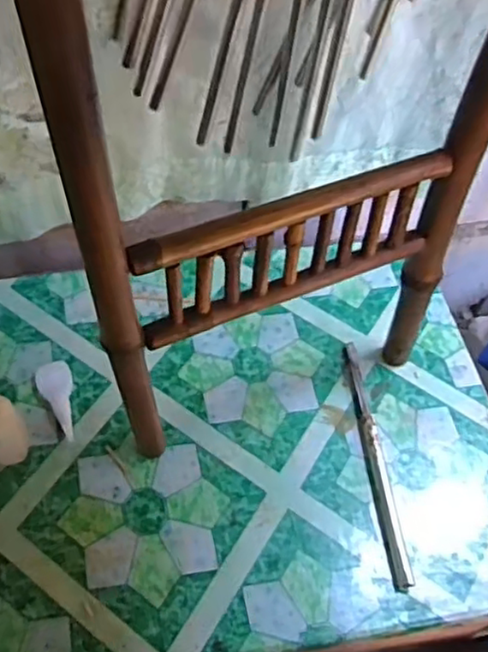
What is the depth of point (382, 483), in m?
0.605
